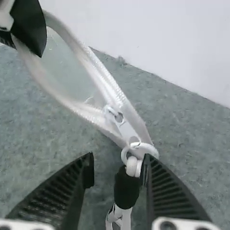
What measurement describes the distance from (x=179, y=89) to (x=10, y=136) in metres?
0.367

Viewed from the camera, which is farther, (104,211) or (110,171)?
(110,171)

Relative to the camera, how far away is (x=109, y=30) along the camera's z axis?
1.976 feet

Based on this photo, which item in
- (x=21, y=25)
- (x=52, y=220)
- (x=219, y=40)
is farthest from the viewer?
(x=219, y=40)

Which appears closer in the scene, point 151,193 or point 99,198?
point 151,193

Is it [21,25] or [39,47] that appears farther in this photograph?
[39,47]

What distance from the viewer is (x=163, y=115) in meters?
0.420

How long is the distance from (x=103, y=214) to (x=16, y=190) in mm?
112

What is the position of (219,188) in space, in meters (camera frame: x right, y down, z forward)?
(0.143, 0.101, 0.298)

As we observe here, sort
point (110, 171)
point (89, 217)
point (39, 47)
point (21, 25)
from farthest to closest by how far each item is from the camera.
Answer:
1. point (110, 171)
2. point (89, 217)
3. point (39, 47)
4. point (21, 25)

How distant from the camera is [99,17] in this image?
1.975ft

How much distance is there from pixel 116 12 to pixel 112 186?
45.2 cm

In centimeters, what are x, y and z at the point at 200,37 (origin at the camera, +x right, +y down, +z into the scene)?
(17.7, -16.2, 45.2)

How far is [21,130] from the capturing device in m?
0.354

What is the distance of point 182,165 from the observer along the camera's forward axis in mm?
325

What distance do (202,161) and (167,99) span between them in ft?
0.555

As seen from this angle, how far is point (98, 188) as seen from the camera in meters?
0.279

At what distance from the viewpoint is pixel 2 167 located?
29.3cm

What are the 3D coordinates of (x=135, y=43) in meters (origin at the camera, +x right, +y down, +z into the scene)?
(0.054, -0.186, 0.565)

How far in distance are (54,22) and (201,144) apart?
0.306 meters

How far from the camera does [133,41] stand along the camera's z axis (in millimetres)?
567

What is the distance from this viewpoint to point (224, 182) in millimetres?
307

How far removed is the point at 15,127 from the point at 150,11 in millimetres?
382
